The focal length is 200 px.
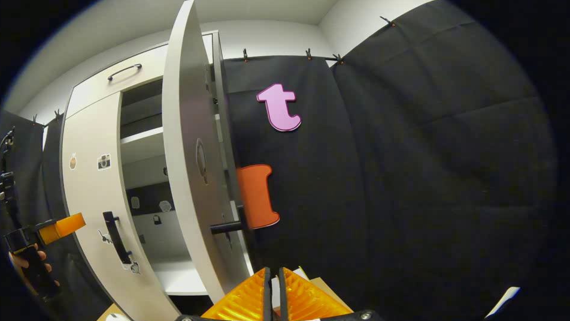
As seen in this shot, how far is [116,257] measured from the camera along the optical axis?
218mm

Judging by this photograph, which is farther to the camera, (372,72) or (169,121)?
(372,72)

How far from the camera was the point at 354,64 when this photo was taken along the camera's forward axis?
77.6cm

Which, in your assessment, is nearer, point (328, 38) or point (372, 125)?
point (372, 125)

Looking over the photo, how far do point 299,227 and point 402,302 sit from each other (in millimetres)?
611

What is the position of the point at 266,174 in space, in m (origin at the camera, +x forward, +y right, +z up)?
(0.636, -0.060, -0.054)

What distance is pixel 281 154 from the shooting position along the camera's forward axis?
2.233 feet

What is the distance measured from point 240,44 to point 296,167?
1.53 metres

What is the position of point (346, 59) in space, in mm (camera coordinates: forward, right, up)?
(815, 315, 586)

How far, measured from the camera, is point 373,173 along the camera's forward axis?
71.7 cm

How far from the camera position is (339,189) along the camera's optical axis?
2.296 feet

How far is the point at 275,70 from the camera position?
765 mm

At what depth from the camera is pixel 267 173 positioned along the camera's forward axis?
639mm

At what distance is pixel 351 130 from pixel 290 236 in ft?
1.78

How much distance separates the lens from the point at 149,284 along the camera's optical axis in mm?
237

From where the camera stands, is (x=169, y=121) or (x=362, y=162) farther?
(x=362, y=162)

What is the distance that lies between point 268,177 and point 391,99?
58.0cm
